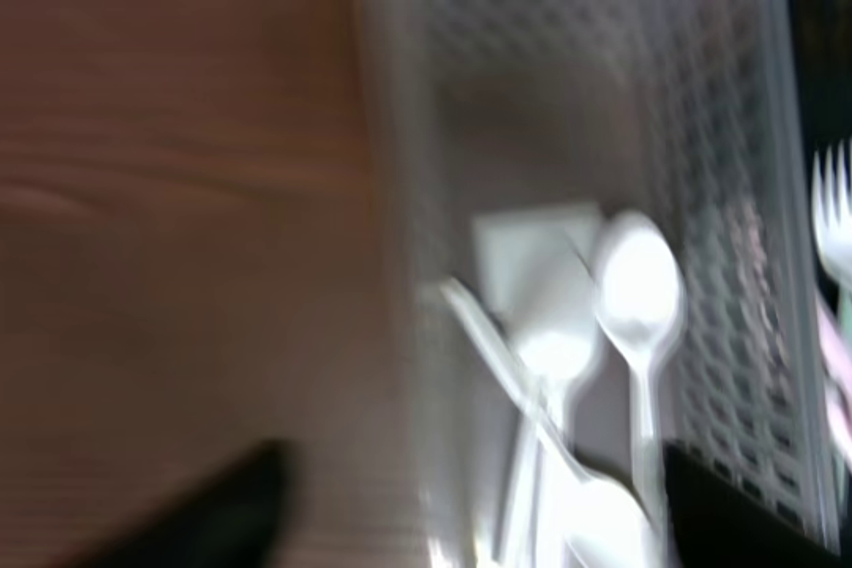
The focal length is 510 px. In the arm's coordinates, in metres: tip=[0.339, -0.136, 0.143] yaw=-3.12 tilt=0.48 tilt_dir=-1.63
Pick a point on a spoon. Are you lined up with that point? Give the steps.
Spoon: pixel (638, 275)
Spot straight below the gripper: (451, 361)
Gap right in the image ≈ 0.082 m
Gap up in the image ≈ 0.041 m
Image right, in the arm's axes = (cos(yaw), sin(yaw)) = (cos(-3.12), sin(-3.12)) = (-1.000, -0.022)
Image up, in the arm's axes = (-sin(yaw), cos(yaw)) = (0.022, -1.000)
Move = gap right × image right + gap up × image up = 0.082 × (-1.000, -0.022) + 0.041 × (0.022, -1.000) = (-0.081, -0.043) m
Goal = tip + move = (0.339, -0.136) + (-0.081, -0.043) = (0.258, -0.179) m
Distance to move = √((-0.081)² + (-0.043)²) = 0.092 m
Lined up (within 0.02 m)? 0.092 ≥ 0.02, so no
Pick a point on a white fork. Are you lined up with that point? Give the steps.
White fork: pixel (844, 239)
Spot straight below the gripper: (451, 361)
Gap right in the image ≈ 0.186 m
Gap up in the image ≈ 0.060 m
Image right, in the arm's axes = (cos(yaw), sin(yaw)) = (cos(-3.12), sin(-3.12)) = (-1.000, -0.022)
Image up, in the arm's axes = (-sin(yaw), cos(yaw)) = (0.022, -1.000)
Move = gap right × image right + gap up × image up = 0.186 × (-1.000, -0.022) + 0.060 × (0.022, -1.000) = (-0.185, -0.064) m
Goal = tip + move = (0.339, -0.136) + (-0.185, -0.064) = (0.154, -0.200) m
Distance to move = √((-0.185)² + (-0.064)²) = 0.196 m
Lined up (within 0.02 m)? 0.196 ≥ 0.02, so no
